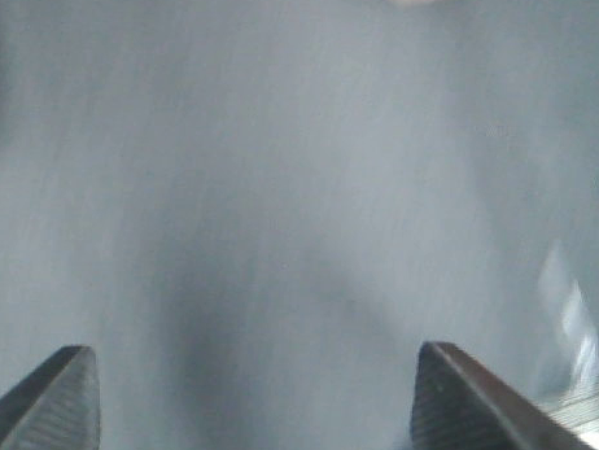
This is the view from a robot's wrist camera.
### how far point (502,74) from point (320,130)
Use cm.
13.4 cm.

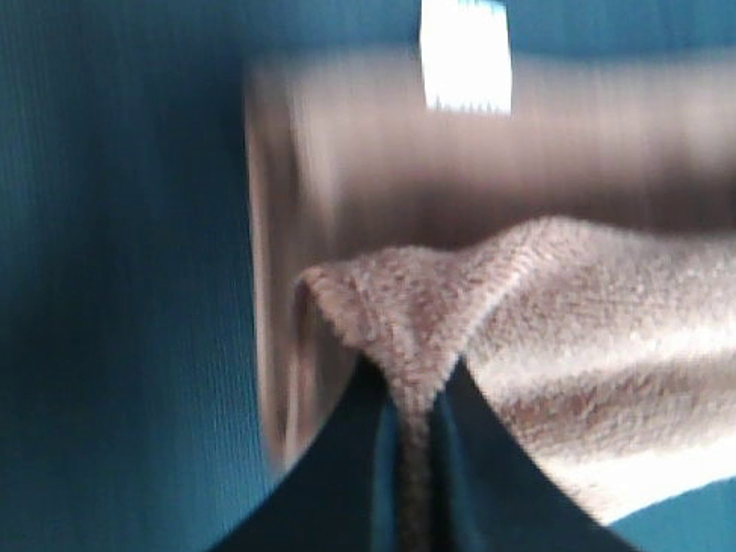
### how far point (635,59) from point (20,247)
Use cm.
16.7 cm.

